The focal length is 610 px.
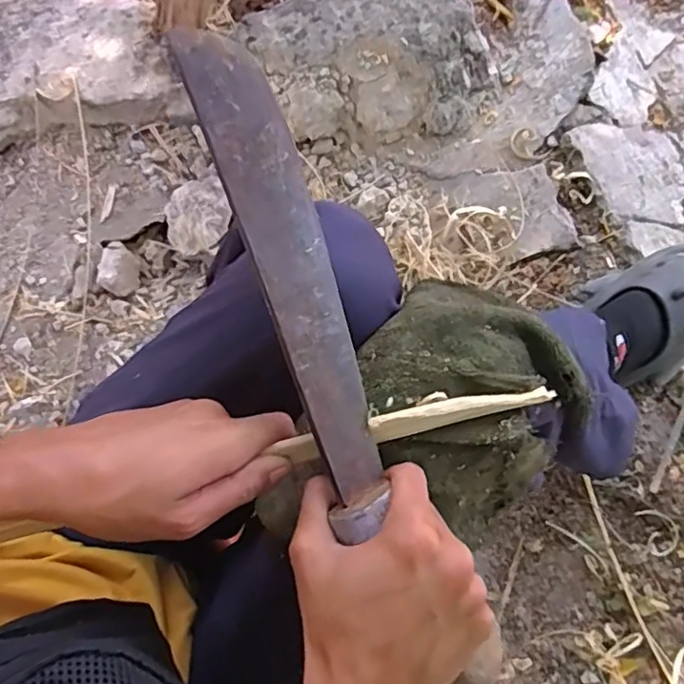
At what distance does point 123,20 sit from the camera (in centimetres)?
104.5

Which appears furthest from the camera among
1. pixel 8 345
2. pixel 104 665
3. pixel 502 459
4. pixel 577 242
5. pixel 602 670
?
pixel 8 345

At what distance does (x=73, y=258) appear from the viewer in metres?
1.043

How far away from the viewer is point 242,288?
1.324 ft

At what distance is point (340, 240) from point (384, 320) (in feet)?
0.201

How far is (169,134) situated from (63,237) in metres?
0.256

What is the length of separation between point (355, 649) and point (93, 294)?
848 mm

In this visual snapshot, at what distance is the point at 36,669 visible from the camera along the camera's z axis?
28.5 centimetres

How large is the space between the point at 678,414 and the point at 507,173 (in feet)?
1.367

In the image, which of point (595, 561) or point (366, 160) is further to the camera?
point (366, 160)

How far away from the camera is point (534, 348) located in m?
0.395

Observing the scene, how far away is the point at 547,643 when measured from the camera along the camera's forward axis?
81.6cm

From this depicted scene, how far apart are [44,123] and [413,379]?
0.998m

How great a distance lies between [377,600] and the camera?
309mm

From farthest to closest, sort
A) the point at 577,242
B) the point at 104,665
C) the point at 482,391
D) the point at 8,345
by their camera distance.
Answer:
the point at 8,345 > the point at 577,242 > the point at 482,391 > the point at 104,665

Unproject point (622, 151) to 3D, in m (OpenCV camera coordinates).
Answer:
(0.421, -0.287, 0.941)

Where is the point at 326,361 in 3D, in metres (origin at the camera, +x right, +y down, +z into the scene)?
(-0.008, 0.010, 0.334)

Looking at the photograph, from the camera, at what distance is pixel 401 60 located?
899 mm

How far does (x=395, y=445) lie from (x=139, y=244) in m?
0.826

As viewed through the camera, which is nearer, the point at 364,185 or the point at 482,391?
the point at 482,391

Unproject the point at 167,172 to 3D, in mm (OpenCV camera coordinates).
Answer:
(-301, -292, 1052)

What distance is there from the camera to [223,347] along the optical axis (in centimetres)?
40.4
